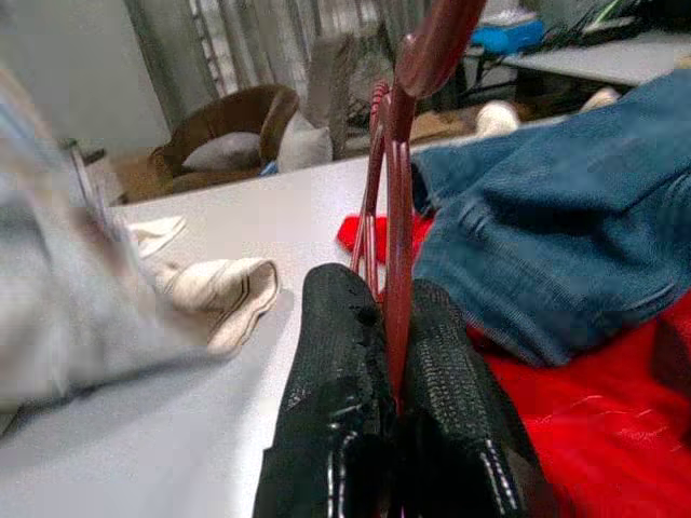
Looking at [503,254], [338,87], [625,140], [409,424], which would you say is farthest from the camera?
[338,87]

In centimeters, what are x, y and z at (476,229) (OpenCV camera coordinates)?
(5.6, -1.2, 18.7)

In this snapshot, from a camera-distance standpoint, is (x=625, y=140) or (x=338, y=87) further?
(x=338, y=87)

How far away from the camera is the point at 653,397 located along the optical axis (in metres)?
0.182

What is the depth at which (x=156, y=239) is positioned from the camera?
52.0cm

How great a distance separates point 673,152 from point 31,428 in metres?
0.403

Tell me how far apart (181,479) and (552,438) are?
182mm

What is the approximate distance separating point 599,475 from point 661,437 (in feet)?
0.129

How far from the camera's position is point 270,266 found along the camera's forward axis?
375 mm

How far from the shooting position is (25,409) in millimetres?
295

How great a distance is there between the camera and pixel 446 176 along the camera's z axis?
0.315m

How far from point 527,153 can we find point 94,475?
0.298m

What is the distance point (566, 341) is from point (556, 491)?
0.063m

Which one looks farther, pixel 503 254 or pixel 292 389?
pixel 503 254

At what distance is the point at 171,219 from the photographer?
58.0 centimetres

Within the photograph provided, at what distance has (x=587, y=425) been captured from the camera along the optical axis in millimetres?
154

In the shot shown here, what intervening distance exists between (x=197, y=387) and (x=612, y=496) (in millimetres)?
234

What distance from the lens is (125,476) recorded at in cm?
23.4

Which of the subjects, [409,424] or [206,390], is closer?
[409,424]

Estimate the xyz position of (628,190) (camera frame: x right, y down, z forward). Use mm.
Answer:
(138, -32, 211)

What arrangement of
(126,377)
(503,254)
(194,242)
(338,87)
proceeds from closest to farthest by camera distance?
(503,254)
(126,377)
(194,242)
(338,87)

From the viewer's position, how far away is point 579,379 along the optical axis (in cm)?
18.0

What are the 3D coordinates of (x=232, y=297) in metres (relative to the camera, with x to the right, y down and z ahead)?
(-0.093, 0.033, 0.359)
